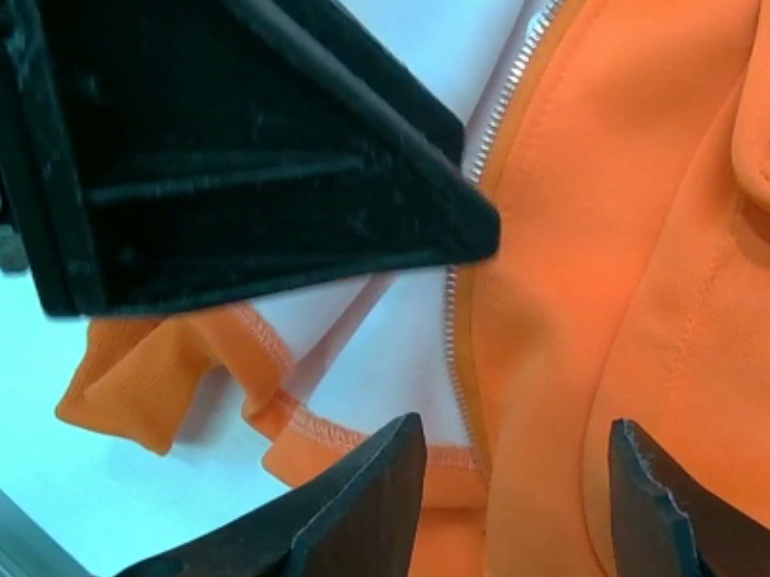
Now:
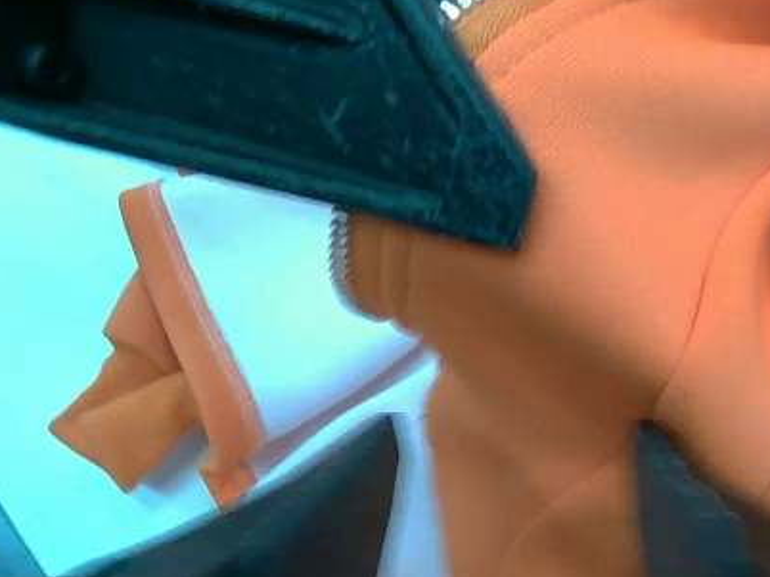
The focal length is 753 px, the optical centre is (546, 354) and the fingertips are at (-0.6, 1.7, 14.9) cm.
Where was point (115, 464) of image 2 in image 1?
[141, 432]
